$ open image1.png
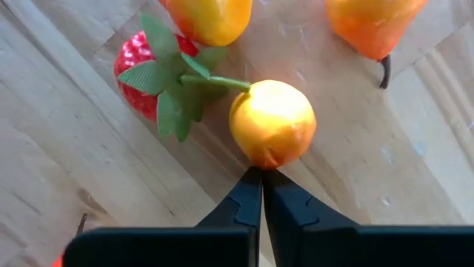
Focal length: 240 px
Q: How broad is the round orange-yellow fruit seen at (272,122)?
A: 31 millimetres
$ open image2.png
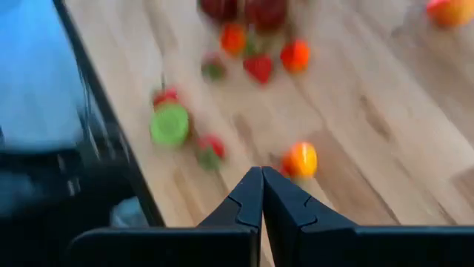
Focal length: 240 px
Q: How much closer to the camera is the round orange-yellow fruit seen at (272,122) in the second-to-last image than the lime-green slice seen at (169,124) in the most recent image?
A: 181 millimetres
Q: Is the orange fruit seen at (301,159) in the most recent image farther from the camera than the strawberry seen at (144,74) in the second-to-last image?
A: Yes
